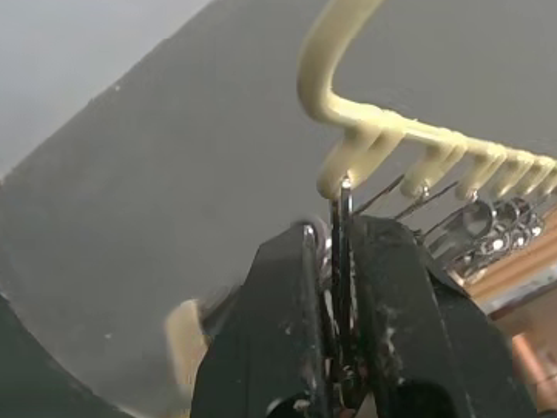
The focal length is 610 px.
### What's the distance from my viewpoint to point (273, 310)? Use inches.
About 2.9 in

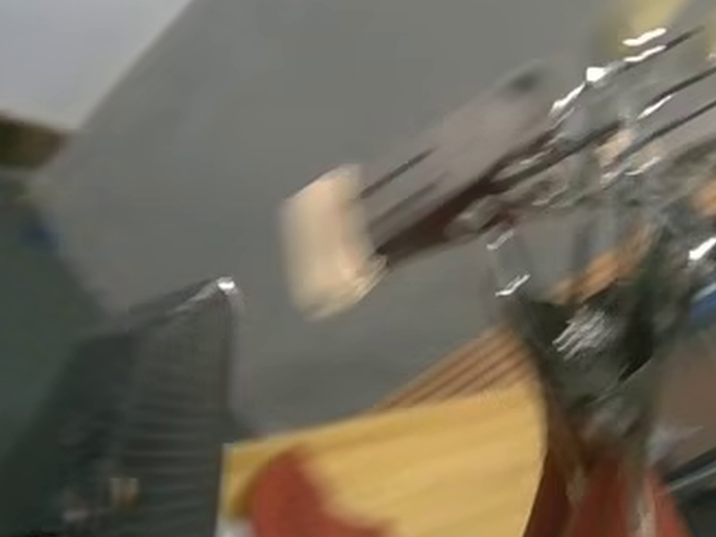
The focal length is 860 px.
### What's the distance from my viewpoint to point (149, 439)? Use inches.
About 3.2 in

